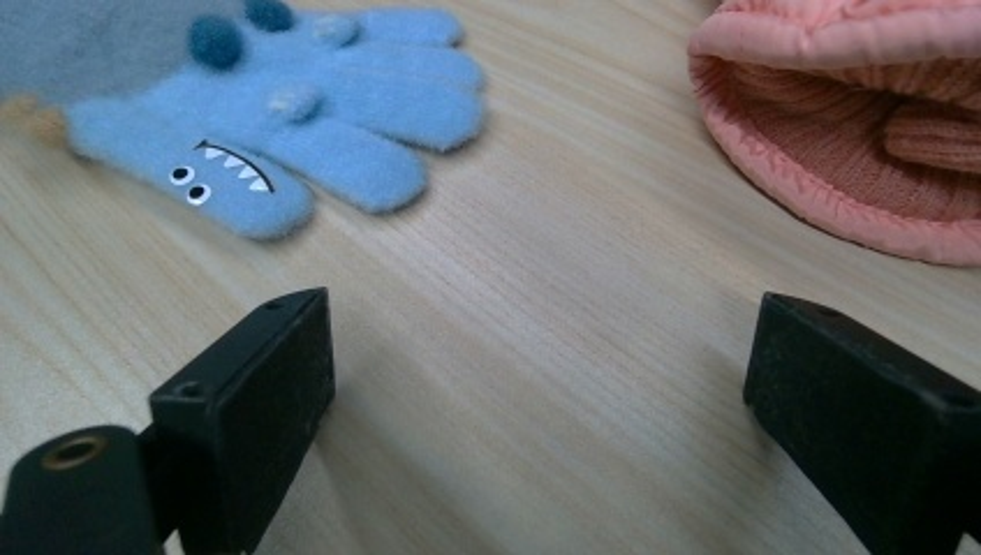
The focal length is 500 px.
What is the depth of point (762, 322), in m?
0.08
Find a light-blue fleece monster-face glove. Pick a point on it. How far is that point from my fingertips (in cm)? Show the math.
Where the fingertips would meet: at (529, 306), depth ~ 11.2 cm
Light-blue fleece monster-face glove: at (301, 93), depth ~ 12.8 cm
Forward = object depth - fingertip depth = 12.8 - 11.2 = 1.6 cm
Right of the fingertips ~ -5.7 cm
Down from the fingertips ~ -5.4 cm
Straight-line distance = sqrt(forward**2 + right**2 + down**2) = sqrt(1.6**2 + (-5.7)**2 + (-5.4)**2) = 8.0 cm
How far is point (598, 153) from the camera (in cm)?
13.1
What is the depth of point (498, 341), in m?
0.11
